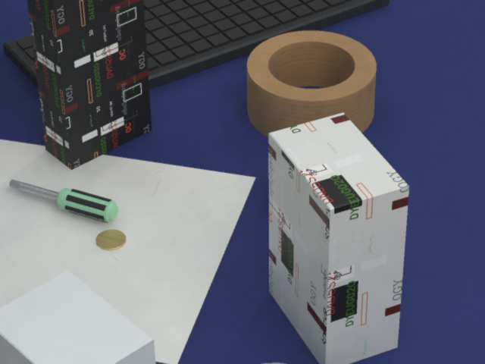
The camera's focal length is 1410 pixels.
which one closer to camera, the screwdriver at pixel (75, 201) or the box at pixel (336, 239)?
box
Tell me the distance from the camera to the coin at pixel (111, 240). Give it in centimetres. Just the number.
111.6
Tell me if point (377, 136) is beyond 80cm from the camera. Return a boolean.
True
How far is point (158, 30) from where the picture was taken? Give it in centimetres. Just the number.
133.8
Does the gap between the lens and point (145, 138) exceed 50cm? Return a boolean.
True
